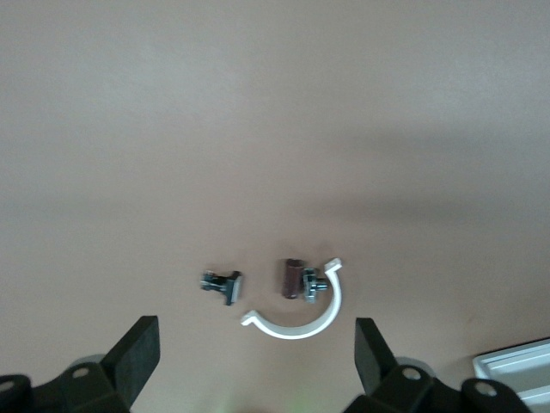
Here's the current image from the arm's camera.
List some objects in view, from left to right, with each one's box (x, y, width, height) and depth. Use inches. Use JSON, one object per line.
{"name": "black metal connector", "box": [201, 271, 40, 34], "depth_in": 21.6}
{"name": "white curved plastic handle", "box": [241, 258, 101, 82], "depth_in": 22.5}
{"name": "dark brown cylinder", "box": [282, 259, 22, 40], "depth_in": 21.5}
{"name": "white plastic tray", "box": [474, 339, 76, 74], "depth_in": 22.8}

